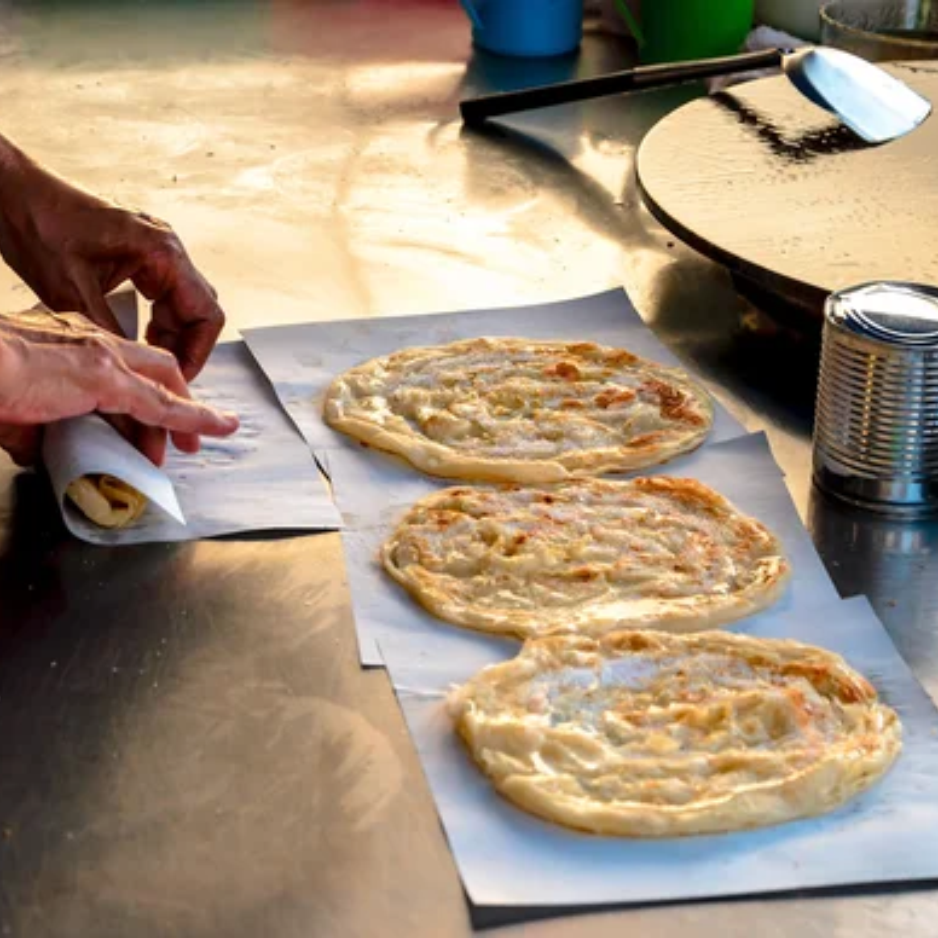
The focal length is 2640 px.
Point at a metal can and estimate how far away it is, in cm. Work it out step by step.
Pixel: (900, 397)
Opposite edges: (888, 513), (910, 284)
Apparent size = sqrt((910 - 888)^2 + (513 - 284)^2) = 230 px
Physical size: about 10.2 cm
Depth = focal length * physical size / apparent size = 2640 * 10.2 / 230 = 117.1 cm
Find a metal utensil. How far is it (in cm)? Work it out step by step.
Pixel: (803, 68)
Opposite edges: (460, 102), (929, 107)
Apparent size = sqrt((929 - 460)^2 + (107 - 102)^2) = 469 px
Physical size: about 27.2 cm
Depth = focal length * physical size / apparent size = 2640 * 27.2 / 469 = 153.1 cm
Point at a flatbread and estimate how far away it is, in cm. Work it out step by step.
Pixel: (678, 733)
Opposite edges: (460, 728), (900, 738)
Apparent size = sqrt((900 - 460)^2 + (738 - 728)^2) = 440 px
Physical size: about 17.3 cm
Depth = focal length * physical size / apparent size = 2640 * 17.3 / 440 = 103.8 cm
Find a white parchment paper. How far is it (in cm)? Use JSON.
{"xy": [769, 859], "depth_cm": 97.9}
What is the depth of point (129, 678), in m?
1.08
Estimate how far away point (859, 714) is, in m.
1.04
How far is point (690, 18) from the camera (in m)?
1.77
